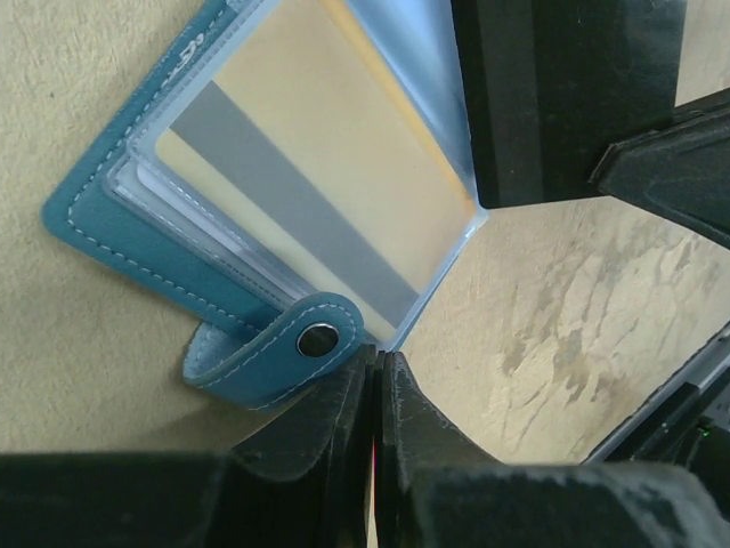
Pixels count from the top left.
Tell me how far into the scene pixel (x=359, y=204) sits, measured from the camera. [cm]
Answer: 13.0
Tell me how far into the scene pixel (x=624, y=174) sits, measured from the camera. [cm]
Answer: 12.8
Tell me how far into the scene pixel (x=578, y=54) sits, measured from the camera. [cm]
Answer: 11.9
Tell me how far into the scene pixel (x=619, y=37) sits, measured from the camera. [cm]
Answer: 11.5
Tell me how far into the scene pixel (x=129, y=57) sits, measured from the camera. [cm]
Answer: 10.1
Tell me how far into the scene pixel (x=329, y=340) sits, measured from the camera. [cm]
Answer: 11.7
